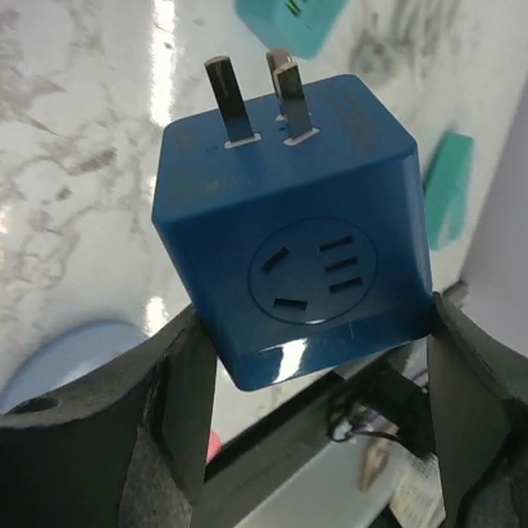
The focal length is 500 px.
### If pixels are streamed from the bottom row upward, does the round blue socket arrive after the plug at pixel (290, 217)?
no

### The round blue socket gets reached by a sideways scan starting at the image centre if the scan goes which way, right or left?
left

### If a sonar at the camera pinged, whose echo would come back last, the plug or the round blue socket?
the round blue socket

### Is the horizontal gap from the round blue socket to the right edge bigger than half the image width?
yes

